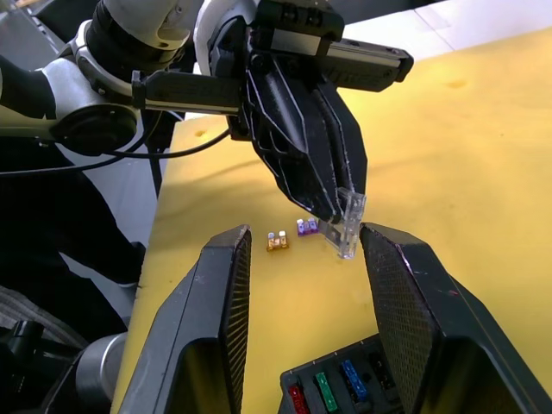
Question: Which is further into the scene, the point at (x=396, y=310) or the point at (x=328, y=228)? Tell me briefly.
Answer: The point at (x=328, y=228) lies farther out.

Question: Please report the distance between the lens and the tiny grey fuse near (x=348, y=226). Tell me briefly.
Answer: I'd estimate 9.3 centimetres.

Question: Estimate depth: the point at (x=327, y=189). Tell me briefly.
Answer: Estimated at 9.6 centimetres.

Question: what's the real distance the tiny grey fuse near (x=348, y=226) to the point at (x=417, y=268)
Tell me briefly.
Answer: It comes to 2.6 centimetres.

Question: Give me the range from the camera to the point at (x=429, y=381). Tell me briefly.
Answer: It's roughly 6.2 centimetres from the lens.

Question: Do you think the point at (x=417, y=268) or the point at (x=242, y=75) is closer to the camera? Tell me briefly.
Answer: I'd say the point at (x=417, y=268).

